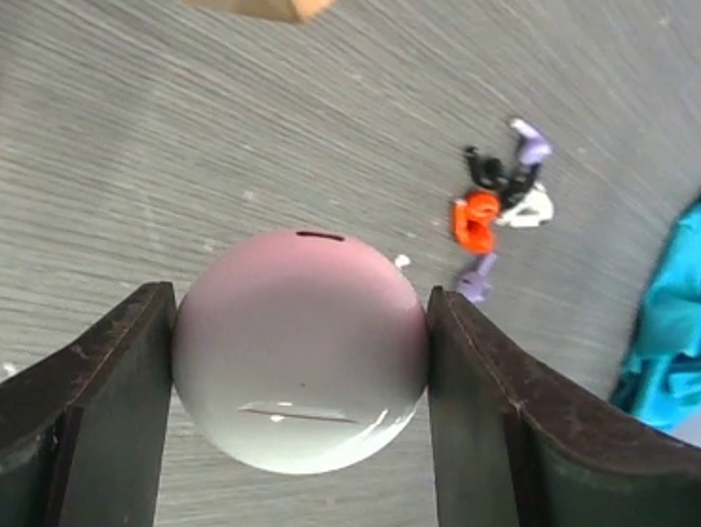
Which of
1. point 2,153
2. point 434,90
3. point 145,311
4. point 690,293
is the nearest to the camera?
point 145,311

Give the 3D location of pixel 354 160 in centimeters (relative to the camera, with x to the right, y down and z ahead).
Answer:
(0.1, -4.0, 29.1)

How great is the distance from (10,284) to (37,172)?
3.2 centimetres

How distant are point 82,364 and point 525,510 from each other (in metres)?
0.06

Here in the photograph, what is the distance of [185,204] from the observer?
0.23m

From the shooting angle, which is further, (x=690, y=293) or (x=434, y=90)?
(x=690, y=293)

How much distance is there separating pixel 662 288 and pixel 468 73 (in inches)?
15.11

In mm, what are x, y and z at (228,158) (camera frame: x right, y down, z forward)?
(-40, -34, 242)

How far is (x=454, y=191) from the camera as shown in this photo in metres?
0.36

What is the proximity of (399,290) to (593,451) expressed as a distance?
0.234 feet

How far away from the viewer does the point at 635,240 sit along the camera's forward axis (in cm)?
57.8

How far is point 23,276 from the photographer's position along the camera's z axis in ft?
0.66

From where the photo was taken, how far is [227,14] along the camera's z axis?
0.725ft

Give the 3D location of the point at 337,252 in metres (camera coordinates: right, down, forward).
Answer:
(-0.003, -0.002, 0.141)

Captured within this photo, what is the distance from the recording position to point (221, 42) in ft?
0.73

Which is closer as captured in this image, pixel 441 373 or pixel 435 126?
pixel 441 373

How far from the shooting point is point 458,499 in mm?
114

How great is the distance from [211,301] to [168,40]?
0.10m

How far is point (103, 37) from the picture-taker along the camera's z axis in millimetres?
193

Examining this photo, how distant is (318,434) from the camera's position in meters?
0.14

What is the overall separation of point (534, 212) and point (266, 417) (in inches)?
11.85

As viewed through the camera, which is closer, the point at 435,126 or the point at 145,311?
the point at 145,311

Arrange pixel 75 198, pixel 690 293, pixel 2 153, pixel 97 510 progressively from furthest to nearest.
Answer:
pixel 690 293
pixel 75 198
pixel 2 153
pixel 97 510
